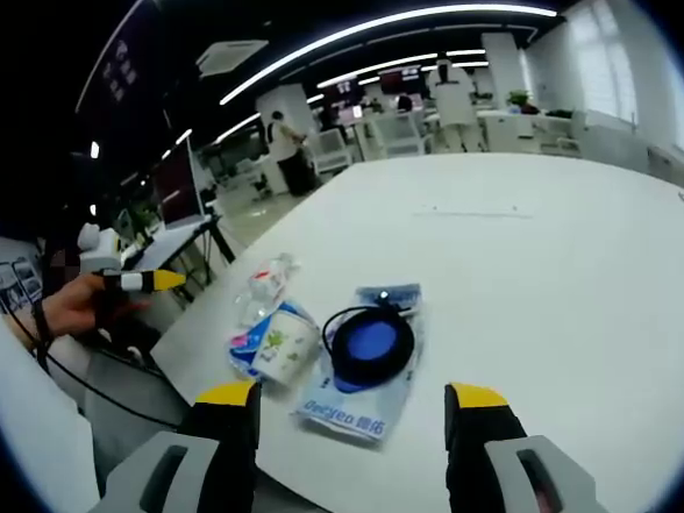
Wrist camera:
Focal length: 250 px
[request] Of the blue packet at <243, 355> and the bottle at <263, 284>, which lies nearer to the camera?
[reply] the blue packet
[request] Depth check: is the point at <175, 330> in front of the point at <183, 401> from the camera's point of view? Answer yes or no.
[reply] no
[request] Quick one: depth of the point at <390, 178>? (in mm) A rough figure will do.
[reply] 848 millimeters
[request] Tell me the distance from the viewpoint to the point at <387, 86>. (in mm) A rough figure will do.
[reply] 2724 millimeters
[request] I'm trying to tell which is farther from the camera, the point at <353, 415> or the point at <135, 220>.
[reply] the point at <135, 220>
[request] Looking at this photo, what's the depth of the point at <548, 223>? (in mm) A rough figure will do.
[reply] 376 millimeters
